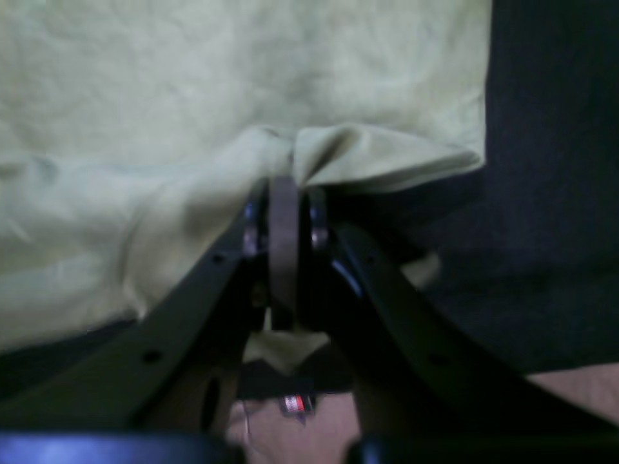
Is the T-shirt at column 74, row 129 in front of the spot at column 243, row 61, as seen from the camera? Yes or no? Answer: No.
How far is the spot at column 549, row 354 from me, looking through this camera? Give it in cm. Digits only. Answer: 18.1
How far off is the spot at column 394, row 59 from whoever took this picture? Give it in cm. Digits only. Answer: 17.7
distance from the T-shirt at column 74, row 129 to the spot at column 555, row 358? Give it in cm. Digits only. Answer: 31.0
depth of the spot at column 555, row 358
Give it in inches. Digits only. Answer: 7.1
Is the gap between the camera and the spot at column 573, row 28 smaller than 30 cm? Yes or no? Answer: Yes.
